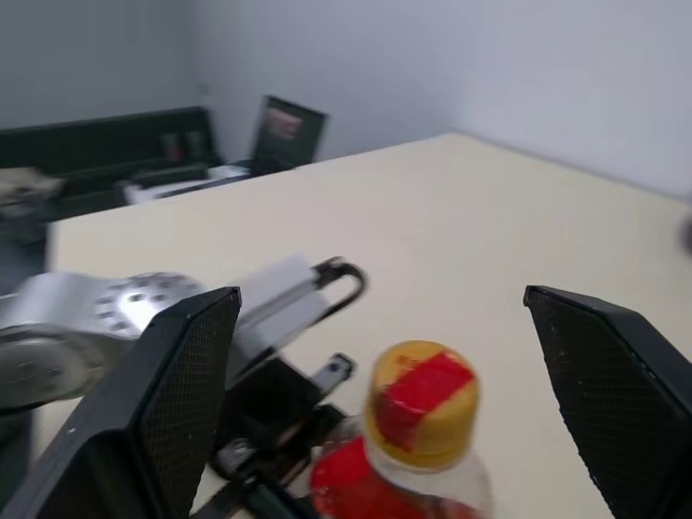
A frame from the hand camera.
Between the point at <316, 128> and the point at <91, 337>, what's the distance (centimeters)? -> 79.7 centimeters
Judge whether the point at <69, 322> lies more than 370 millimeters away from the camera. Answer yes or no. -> no
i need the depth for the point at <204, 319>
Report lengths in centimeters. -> 7.9 centimeters
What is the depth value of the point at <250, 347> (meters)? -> 0.150 meters
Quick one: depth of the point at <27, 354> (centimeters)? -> 18.4 centimeters
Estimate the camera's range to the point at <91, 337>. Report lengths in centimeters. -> 19.0 centimeters
